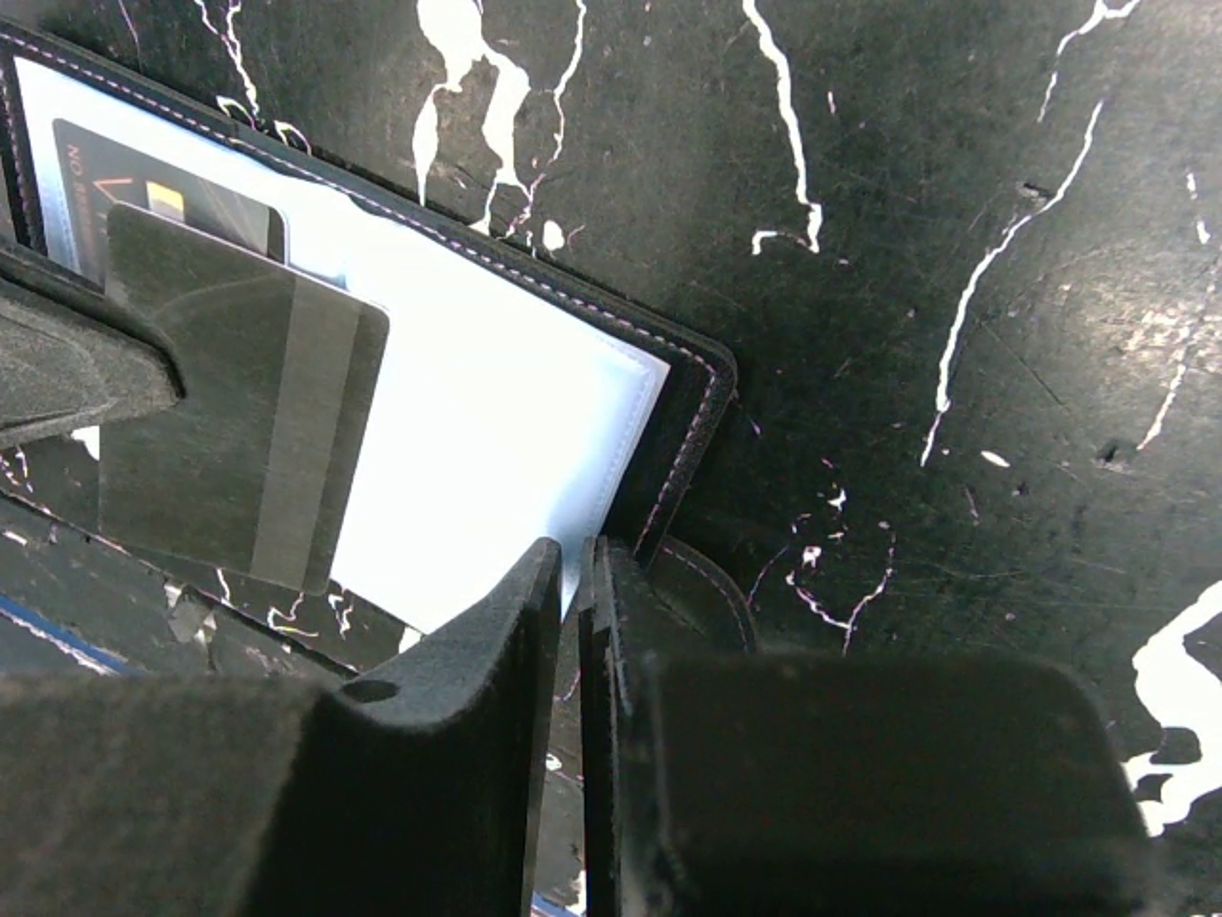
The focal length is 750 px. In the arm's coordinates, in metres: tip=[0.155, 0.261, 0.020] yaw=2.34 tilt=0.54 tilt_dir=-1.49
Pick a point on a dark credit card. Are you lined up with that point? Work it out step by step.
Dark credit card: at (107, 172)
Spot straight below the gripper: (578, 541)
Offset right in the image ≈ -0.099 m
Offset up in the image ≈ 0.063 m
Image right, in the arm's axes = (cos(yaw), sin(yaw)) = (cos(2.34), sin(2.34)) = (-0.696, 0.718)
Image up, in the arm's axes = (-sin(yaw), cos(yaw)) = (-0.718, -0.696)
Move = offset right * image right + offset up * image up = -0.099 * (-0.696, 0.718) + 0.063 * (-0.718, -0.696) = (0.024, -0.115) m
Target = tip + move = (0.155, 0.261) + (0.024, -0.115) = (0.179, 0.146) m
Distance to move = sqrt(0.024^2 + (-0.115)^2) = 0.117 m
Lined up (within 0.02 m)? 0.117 >= 0.02, so no
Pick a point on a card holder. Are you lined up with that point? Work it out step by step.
Card holder: at (697, 386)
Spot straight below the gripper: (578, 541)
Offset right in the image ≈ 0.021 m
Offset up in the image ≈ 0.038 m
Image right, in the arm's axes = (cos(yaw), sin(yaw)) = (cos(2.34), sin(2.34)) = (-0.696, 0.718)
Image up, in the arm's axes = (-sin(yaw), cos(yaw)) = (-0.718, -0.696)
Move = offset right * image right + offset up * image up = 0.021 * (-0.696, 0.718) + 0.038 * (-0.718, -0.696) = (-0.042, -0.011) m
Target = tip + move = (0.155, 0.261) + (-0.042, -0.011) = (0.113, 0.250) m
Distance to move = sqrt((-0.042)^2 + (-0.011)^2) = 0.043 m
Lined up (within 0.02 m)? 0.043 >= 0.02, so no
